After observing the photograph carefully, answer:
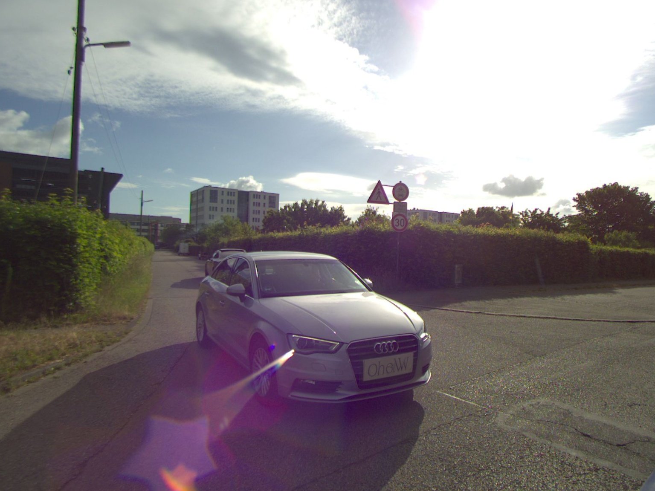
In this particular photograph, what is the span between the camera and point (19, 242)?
24.9 ft

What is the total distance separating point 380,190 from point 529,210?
3562 cm

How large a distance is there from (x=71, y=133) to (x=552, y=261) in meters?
19.3

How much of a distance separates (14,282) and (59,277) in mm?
653

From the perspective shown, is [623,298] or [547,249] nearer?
[623,298]

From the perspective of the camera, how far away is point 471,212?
5922 centimetres

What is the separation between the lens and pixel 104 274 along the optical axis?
10860 millimetres

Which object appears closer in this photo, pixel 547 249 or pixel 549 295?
pixel 549 295

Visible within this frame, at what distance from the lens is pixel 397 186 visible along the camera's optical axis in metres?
13.7

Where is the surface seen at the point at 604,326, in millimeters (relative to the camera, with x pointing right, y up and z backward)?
(5553, -1559, -8300)

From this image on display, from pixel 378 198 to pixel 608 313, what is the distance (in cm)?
700

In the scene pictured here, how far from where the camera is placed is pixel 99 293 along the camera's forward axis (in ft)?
31.6

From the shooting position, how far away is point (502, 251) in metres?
16.7

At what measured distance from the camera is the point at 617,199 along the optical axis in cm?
4559

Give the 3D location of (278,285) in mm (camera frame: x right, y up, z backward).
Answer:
(-723, -576, -6391)

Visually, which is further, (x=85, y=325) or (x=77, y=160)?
(x=77, y=160)

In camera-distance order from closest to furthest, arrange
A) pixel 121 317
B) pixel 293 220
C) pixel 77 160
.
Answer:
pixel 121 317, pixel 77 160, pixel 293 220

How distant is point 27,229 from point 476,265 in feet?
44.8

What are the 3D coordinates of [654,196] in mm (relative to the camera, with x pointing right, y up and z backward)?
(35923, 5202, -45099)

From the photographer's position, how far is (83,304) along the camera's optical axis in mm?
8206

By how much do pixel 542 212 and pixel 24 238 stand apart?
4345 cm

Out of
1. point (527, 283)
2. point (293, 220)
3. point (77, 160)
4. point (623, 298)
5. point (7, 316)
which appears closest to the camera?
point (7, 316)

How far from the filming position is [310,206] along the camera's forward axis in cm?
2984
